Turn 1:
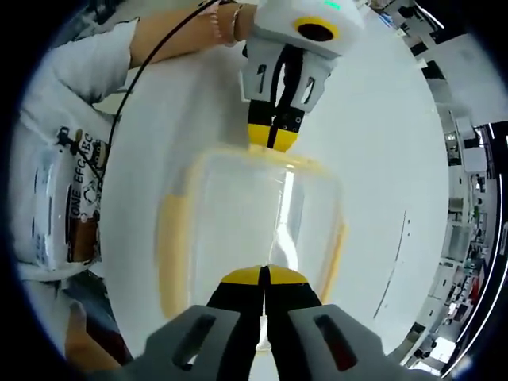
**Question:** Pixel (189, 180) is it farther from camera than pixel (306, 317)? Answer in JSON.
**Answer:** {"answer": true}

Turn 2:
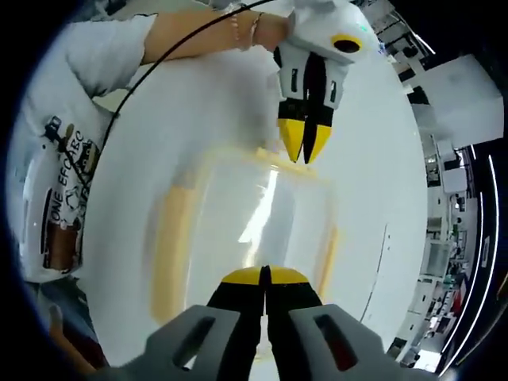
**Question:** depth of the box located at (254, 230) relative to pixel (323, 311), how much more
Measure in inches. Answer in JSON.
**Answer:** {"answer_in": 6.1}

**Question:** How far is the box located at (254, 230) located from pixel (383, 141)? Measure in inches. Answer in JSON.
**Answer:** {"answer_in": 17.9}

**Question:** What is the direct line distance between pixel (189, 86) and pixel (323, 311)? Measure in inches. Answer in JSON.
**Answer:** {"answer_in": 11.0}

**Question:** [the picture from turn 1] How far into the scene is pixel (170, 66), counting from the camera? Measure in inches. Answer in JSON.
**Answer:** {"answer_in": 6.7}

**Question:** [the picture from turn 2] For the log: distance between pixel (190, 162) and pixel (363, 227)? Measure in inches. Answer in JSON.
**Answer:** {"answer_in": 13.2}

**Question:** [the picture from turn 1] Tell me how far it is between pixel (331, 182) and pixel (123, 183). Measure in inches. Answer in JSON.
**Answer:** {"answer_in": 11.3}

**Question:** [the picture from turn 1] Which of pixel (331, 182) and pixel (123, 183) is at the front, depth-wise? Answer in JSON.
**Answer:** {"answer": "pixel (123, 183)"}

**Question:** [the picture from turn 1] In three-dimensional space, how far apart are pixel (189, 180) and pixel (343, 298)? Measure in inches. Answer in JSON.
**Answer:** {"answer_in": 12.6}

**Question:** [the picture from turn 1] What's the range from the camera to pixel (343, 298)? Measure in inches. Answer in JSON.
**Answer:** {"answer_in": 9.5}

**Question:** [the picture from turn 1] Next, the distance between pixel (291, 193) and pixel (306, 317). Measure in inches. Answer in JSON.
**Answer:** {"answer_in": 6.7}

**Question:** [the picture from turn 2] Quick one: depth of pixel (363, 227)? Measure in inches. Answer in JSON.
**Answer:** {"answer_in": 11.8}

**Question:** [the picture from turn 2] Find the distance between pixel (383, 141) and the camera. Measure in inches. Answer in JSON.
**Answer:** {"answer_in": 15.2}

